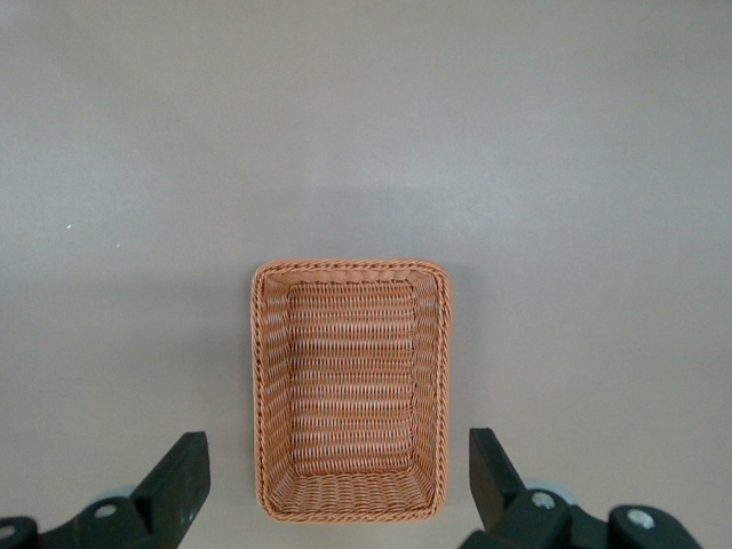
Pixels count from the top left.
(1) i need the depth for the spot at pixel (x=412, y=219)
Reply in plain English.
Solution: Measured from the camera, the spot at pixel (x=412, y=219) is 0.589 metres away.
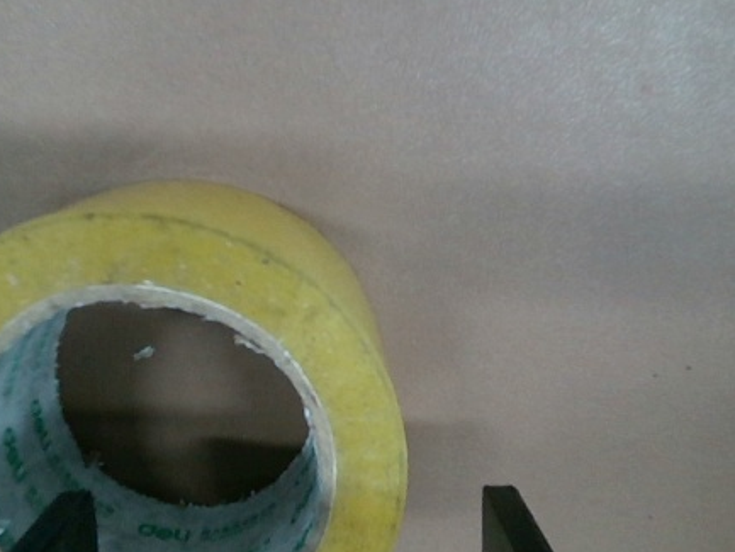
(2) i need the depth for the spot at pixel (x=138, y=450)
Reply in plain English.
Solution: Measured from the camera, the spot at pixel (x=138, y=450) is 0.180 metres away.
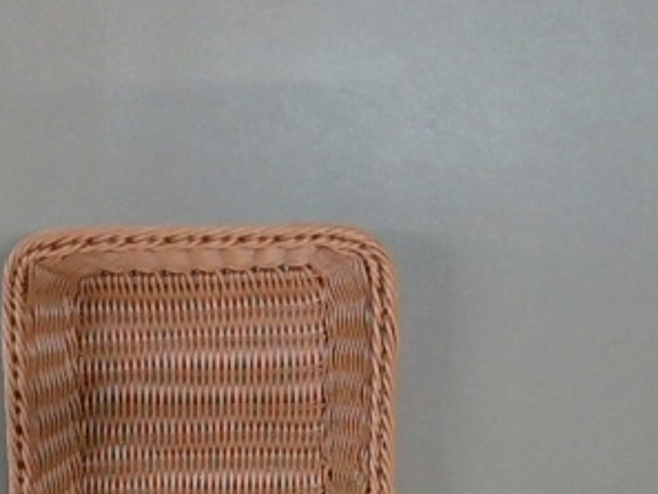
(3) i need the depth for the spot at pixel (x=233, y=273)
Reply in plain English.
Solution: Measured from the camera, the spot at pixel (x=233, y=273) is 0.575 metres away.
